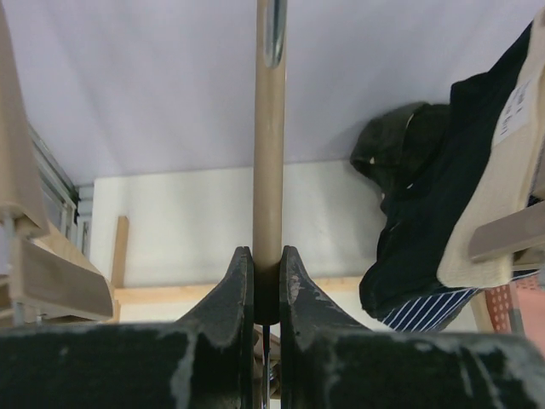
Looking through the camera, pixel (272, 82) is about 11.0 centimeters away.
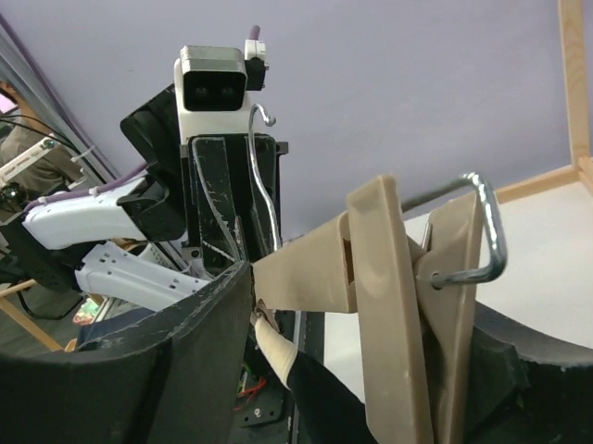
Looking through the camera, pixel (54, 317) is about 311.0 centimeters away.
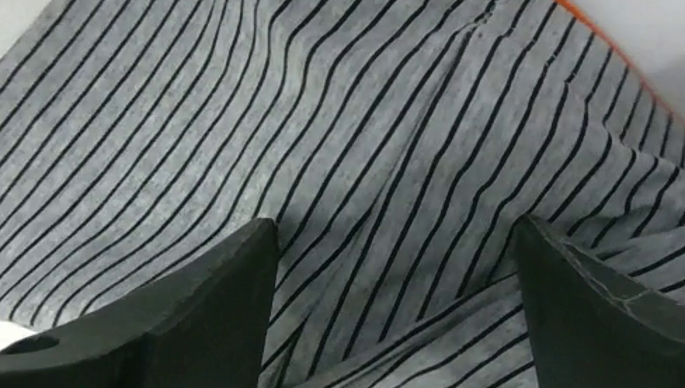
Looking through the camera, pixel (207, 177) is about 17.4 centimeters away.
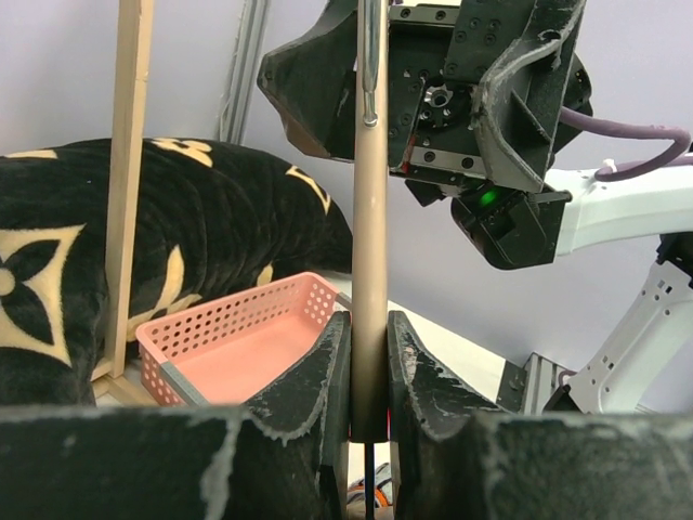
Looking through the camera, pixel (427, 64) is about 25.0 centimeters away.
